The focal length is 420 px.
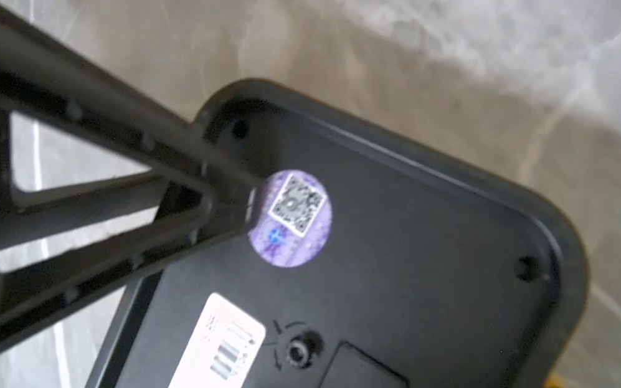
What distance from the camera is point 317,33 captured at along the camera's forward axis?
15.3 centimetres

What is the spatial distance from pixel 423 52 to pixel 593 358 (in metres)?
0.095

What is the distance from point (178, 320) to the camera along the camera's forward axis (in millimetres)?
110

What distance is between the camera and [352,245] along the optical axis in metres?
0.101

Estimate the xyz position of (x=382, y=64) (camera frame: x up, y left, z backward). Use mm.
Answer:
(38, -22, -144)

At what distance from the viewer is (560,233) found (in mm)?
88

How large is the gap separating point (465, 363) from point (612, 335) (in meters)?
0.053

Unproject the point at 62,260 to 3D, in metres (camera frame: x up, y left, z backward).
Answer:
(-0.014, 0.056, -0.088)

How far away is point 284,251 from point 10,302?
0.198 feet

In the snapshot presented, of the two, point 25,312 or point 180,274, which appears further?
point 180,274

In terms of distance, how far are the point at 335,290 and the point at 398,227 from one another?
0.020 m

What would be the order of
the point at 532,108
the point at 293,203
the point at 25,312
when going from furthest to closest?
the point at 532,108 > the point at 293,203 > the point at 25,312

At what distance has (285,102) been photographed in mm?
110

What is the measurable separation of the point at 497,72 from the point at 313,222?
7.3 cm

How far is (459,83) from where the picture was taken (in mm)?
136

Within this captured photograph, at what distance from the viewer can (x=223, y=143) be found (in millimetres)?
116

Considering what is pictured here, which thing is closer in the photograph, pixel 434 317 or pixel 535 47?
pixel 434 317

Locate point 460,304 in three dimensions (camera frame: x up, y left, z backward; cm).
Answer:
(-2.3, -3.2, -9.2)

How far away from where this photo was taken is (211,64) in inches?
6.48

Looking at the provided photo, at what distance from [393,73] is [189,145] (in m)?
0.077

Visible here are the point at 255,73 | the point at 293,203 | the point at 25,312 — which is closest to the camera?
the point at 25,312

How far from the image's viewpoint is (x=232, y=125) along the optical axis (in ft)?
0.382

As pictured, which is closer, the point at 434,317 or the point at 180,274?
the point at 434,317
